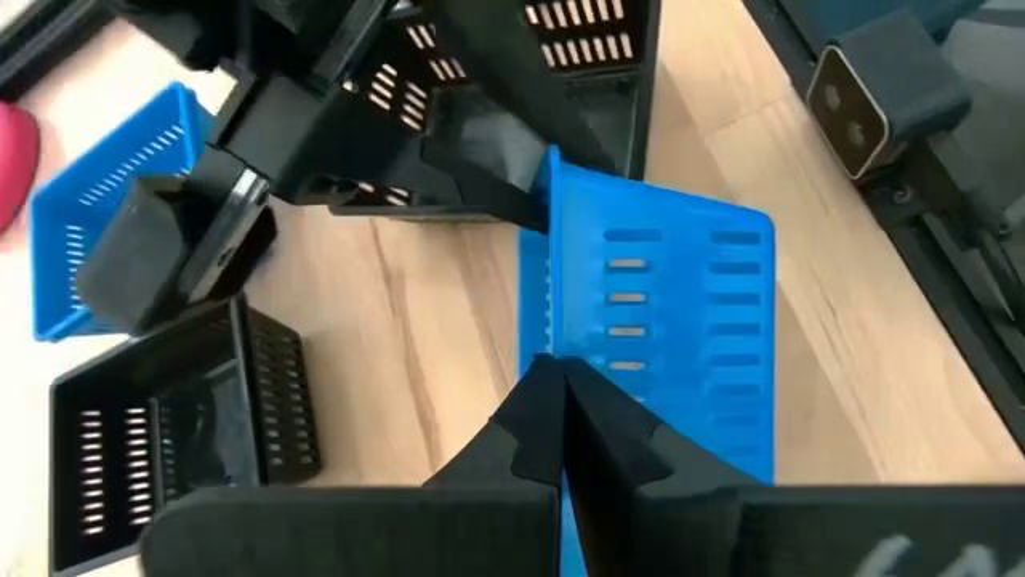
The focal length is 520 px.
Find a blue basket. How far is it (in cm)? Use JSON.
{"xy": [154, 145], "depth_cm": 34.3}
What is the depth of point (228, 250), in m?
0.147
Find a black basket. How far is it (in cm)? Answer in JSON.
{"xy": [183, 411], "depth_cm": 34.3}
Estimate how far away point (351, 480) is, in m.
0.285
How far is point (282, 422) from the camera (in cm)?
26.8
